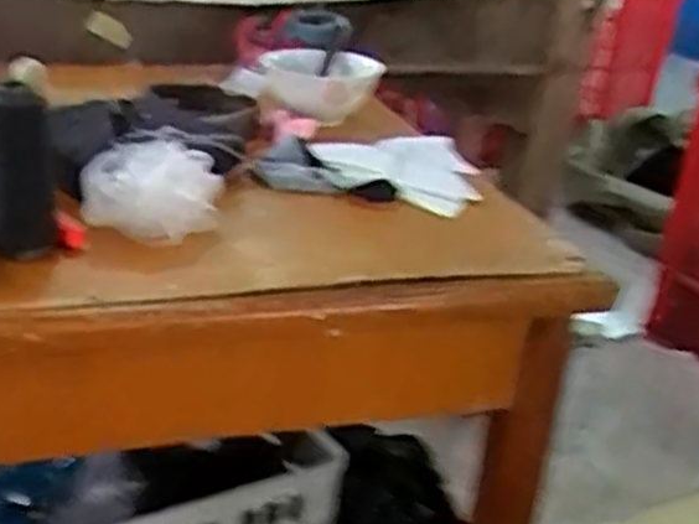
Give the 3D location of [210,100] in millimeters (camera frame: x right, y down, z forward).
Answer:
(-140, -162, 949)

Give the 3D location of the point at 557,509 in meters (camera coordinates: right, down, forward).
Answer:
(0.266, 0.318, 1.224)

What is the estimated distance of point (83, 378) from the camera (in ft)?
1.877

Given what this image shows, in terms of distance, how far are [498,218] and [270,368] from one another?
0.815 feet

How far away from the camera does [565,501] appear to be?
125.2 cm

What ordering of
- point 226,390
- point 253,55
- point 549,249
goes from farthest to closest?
point 253,55, point 549,249, point 226,390

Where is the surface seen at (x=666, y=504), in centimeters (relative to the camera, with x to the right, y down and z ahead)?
(44.6, 34.2, 134.8)

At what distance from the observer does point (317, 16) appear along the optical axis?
1218 mm

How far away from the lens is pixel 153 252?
64.1 cm

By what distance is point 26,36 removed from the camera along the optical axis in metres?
1.126

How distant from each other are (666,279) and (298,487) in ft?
3.790

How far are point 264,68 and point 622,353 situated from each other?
0.712m

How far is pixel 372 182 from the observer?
0.819 m

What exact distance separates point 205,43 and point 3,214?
0.710 metres

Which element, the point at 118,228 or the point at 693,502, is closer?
the point at 118,228

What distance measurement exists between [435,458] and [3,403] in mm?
775

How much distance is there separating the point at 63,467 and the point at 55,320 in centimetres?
41.1

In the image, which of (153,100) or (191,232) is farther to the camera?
(153,100)

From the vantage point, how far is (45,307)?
0.576 metres

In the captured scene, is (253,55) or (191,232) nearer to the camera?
(191,232)

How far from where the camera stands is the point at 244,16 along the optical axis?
1.208 m

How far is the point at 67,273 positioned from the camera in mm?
620

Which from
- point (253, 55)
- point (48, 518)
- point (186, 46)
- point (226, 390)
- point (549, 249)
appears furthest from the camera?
point (186, 46)
